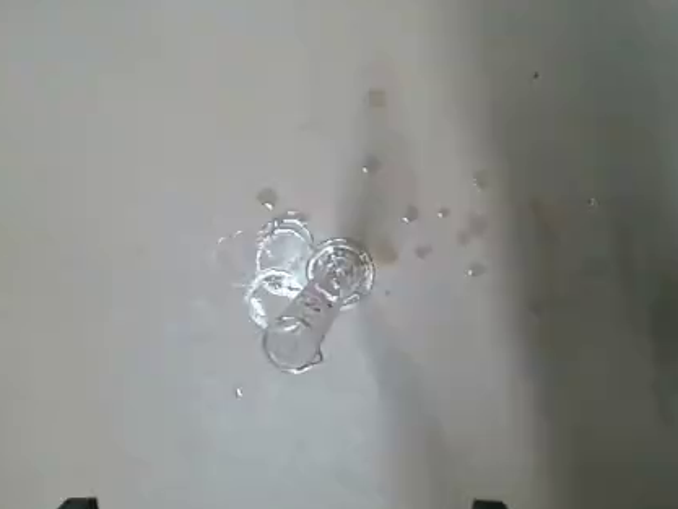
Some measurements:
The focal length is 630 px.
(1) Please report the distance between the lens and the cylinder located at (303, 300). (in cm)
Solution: about 57.0 cm
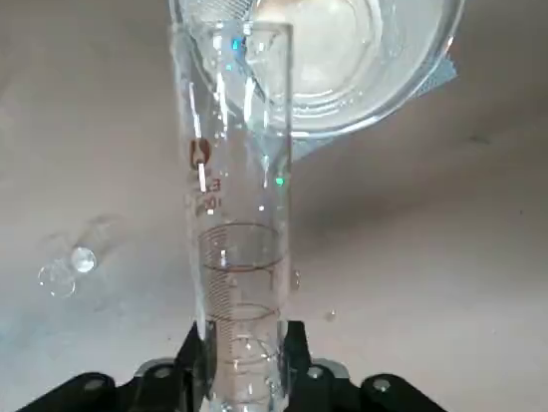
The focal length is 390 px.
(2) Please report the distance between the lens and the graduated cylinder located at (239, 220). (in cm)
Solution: about 10.0 cm
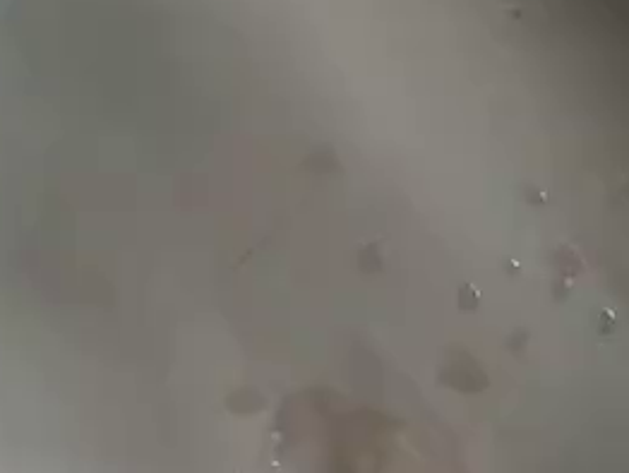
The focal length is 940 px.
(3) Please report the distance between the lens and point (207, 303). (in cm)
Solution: about 44.9 cm
